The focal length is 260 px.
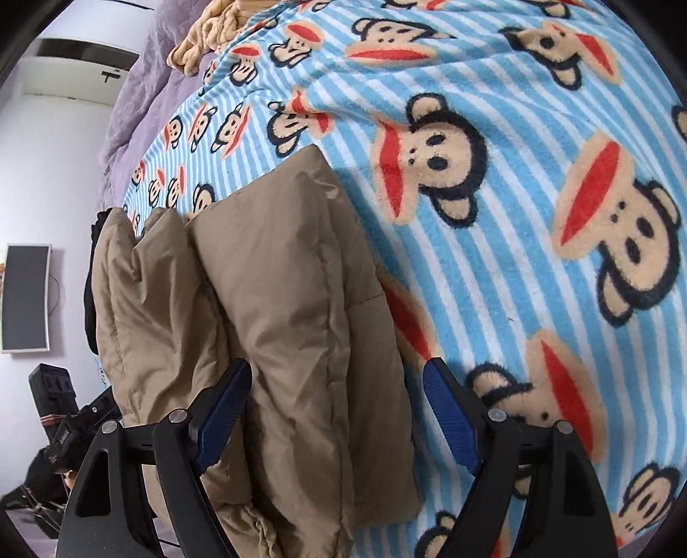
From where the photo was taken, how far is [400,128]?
0.440 feet

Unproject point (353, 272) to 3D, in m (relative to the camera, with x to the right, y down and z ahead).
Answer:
(0.008, -0.009, 0.119)

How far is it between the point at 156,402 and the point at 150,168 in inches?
20.25

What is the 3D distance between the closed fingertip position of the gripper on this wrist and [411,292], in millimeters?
55

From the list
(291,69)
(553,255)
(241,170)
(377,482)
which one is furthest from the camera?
(241,170)

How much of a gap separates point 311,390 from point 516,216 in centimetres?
11.7

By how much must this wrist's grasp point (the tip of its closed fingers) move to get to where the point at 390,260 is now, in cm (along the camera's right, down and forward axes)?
(3.0, -5.5, 1.7)

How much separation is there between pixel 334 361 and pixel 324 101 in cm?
17.0

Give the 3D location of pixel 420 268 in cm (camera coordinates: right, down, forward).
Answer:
(4.5, -1.3, 13.6)

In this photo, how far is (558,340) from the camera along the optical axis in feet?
0.280

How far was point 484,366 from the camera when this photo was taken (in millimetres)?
112

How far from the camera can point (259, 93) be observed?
220 mm

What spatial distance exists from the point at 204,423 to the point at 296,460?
48 mm

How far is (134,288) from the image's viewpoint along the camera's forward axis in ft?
0.390

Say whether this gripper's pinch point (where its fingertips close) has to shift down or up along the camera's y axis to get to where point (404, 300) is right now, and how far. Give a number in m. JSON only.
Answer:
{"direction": "up", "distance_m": 0.033}

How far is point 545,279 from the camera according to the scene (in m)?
0.090

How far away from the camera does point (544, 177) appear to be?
8.3cm

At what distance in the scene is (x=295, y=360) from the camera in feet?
0.327

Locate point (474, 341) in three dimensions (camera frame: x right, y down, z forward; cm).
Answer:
(6.8, 2.4, 11.6)

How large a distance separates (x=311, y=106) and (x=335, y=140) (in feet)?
0.121

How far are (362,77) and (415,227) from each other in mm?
112

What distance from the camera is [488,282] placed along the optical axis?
0.110 m

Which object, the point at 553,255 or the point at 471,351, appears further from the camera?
the point at 471,351

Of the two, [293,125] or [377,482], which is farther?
[293,125]

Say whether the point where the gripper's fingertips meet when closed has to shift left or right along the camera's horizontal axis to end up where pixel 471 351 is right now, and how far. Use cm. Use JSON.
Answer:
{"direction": "right", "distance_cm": 6.6}

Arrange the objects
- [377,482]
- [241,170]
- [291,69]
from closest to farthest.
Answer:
1. [377,482]
2. [291,69]
3. [241,170]
